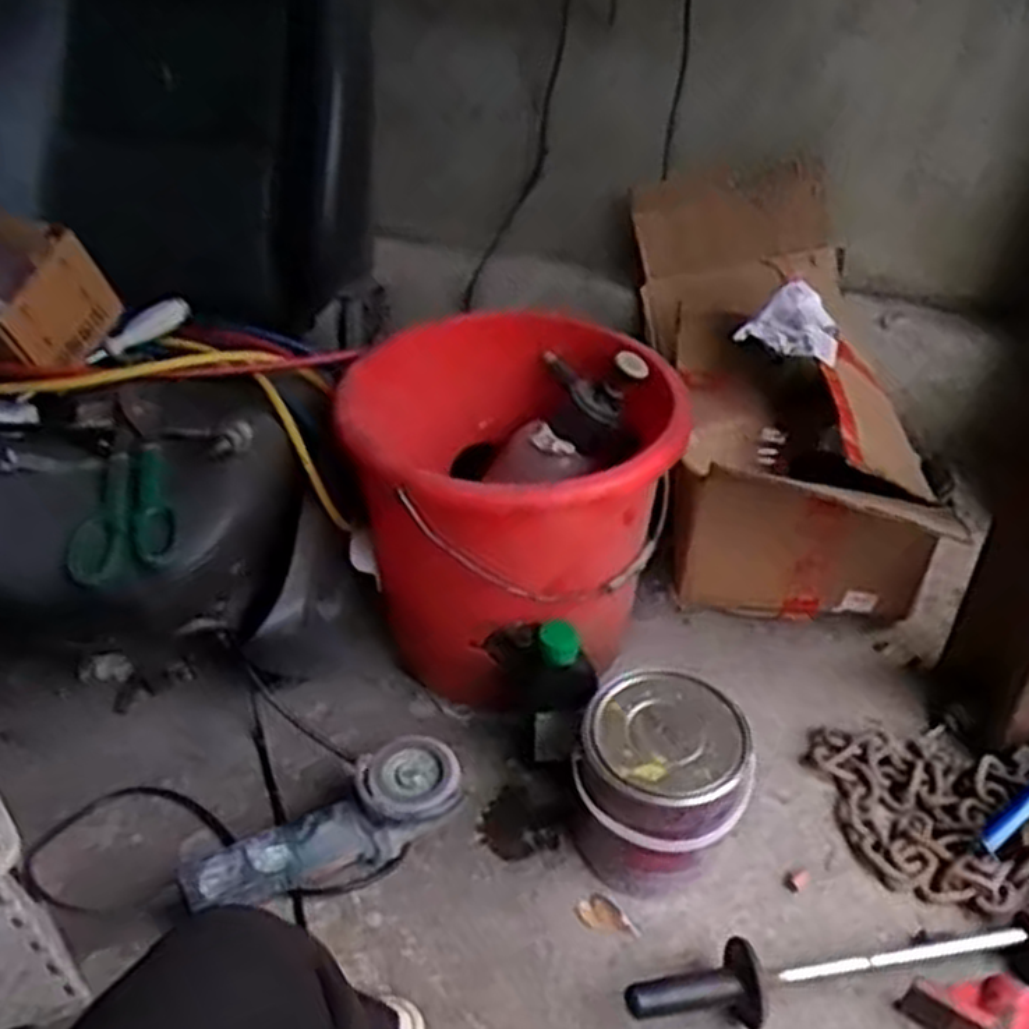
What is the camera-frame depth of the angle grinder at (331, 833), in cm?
111.6
